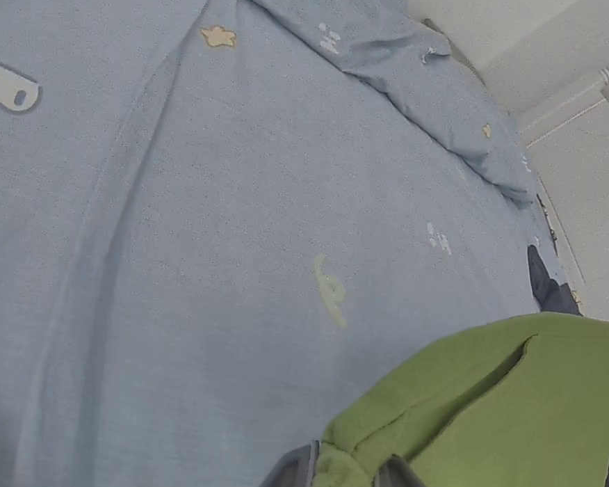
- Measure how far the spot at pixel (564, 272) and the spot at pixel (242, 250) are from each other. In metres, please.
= 0.991
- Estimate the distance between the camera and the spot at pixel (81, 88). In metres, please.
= 0.184
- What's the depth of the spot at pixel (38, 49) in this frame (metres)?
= 0.174
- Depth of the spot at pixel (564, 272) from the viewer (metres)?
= 0.849
